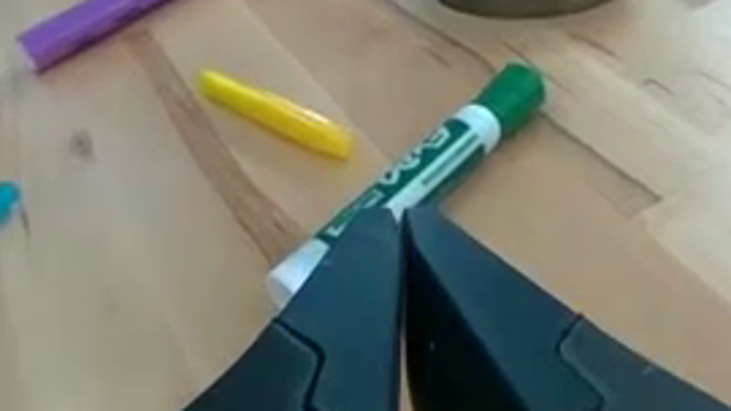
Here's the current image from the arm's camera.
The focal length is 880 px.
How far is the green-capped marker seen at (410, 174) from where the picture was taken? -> 27.4 centimetres
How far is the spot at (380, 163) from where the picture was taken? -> 30.4 centimetres
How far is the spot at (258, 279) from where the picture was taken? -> 27.5 centimetres
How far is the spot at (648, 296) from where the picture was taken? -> 24.8 centimetres
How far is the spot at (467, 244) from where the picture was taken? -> 9.5 centimetres
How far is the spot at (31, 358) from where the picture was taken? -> 26.7 centimetres
